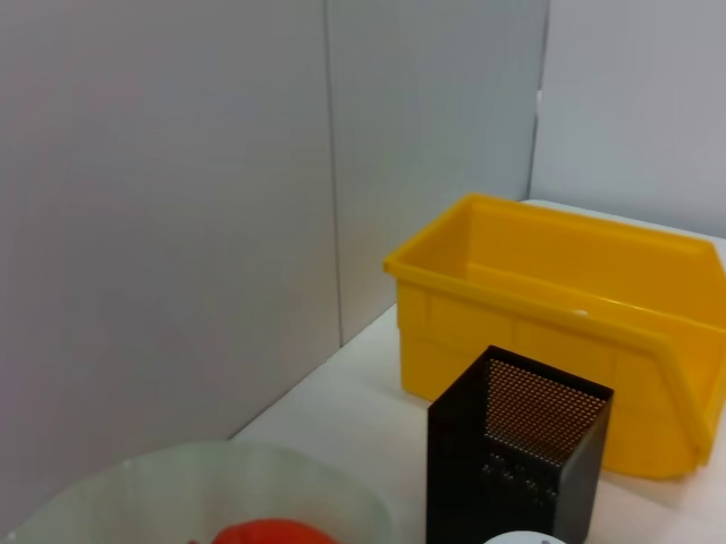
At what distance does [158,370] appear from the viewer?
41.5cm

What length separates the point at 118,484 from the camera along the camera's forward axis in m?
0.395

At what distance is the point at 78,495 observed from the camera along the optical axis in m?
0.381

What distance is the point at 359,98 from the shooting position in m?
0.508

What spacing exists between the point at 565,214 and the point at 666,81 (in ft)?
1.017

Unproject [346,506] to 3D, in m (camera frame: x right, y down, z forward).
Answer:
(-0.005, 0.127, 0.380)

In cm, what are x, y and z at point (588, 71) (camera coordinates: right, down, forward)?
(25.8, -22.6, 77.5)

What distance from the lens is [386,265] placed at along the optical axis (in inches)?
18.46

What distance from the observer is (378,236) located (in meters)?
0.585

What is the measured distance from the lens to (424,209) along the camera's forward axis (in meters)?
0.644

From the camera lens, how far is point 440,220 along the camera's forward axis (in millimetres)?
525

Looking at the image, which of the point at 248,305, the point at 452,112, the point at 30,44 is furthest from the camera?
the point at 452,112

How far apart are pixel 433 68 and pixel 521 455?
0.371 m

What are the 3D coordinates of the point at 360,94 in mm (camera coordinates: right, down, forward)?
(3, -133, 508)

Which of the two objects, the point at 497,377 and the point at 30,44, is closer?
the point at 30,44

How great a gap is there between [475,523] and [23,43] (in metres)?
0.313

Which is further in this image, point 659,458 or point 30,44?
point 659,458

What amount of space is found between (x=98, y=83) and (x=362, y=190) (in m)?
0.251

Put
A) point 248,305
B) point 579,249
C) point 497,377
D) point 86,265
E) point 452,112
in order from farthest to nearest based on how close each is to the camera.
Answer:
point 452,112
point 579,249
point 248,305
point 497,377
point 86,265

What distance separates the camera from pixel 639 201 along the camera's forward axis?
0.806 metres

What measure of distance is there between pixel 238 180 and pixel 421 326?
0.532ft

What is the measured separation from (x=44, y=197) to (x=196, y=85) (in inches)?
4.13

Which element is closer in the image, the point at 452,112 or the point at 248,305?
the point at 248,305
